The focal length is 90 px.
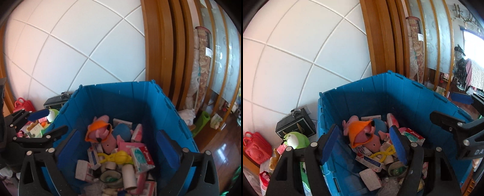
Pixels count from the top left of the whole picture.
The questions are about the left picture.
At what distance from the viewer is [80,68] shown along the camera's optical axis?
24.47 inches

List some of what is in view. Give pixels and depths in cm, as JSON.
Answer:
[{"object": "blue crate", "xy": [150, 102], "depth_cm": 43.9}, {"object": "pink pig plush", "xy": [105, 135], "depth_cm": 36.1}]

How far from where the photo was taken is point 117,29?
513 millimetres

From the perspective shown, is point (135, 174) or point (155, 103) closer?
point (135, 174)

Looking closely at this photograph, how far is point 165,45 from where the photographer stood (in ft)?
1.61

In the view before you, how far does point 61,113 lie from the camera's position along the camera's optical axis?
0.27m

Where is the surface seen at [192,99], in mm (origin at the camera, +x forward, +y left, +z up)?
(776, -801, 37)

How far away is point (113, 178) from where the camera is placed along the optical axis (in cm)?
26.6

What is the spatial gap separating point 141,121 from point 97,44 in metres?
0.60

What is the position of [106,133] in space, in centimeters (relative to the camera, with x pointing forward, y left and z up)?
(36.5, 5.0, -12.6)

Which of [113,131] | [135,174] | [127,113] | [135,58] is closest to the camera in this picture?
[135,174]

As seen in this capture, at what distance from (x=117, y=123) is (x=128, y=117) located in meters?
0.07

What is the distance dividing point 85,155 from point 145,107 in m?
0.40

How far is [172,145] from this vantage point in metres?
0.07

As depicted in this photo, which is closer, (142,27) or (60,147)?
(60,147)

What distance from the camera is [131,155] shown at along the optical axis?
0.31 metres

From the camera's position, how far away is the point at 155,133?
355 mm

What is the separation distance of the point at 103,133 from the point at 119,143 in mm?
76
